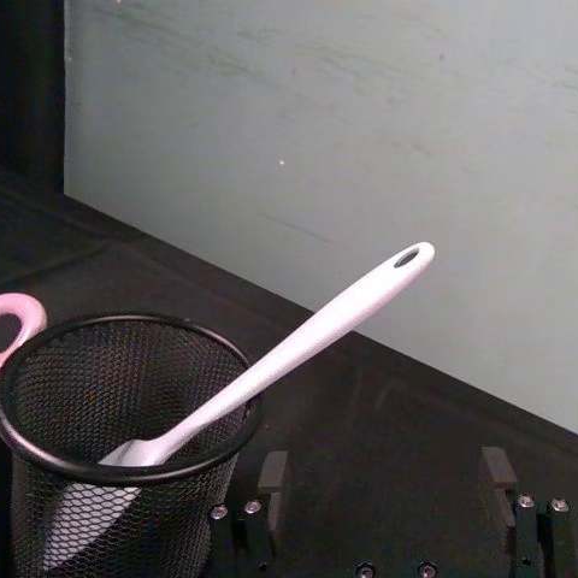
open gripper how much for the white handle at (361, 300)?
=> 1.1 cm.
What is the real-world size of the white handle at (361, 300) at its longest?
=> 12.5 cm.
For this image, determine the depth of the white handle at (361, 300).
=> 16.7 cm.
